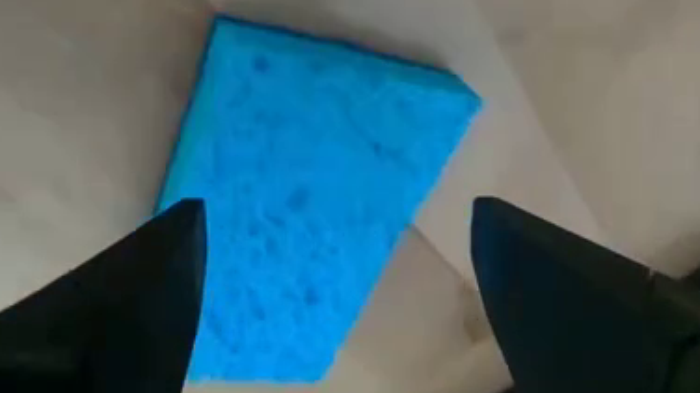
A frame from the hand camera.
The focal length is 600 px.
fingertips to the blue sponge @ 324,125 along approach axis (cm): 2.7
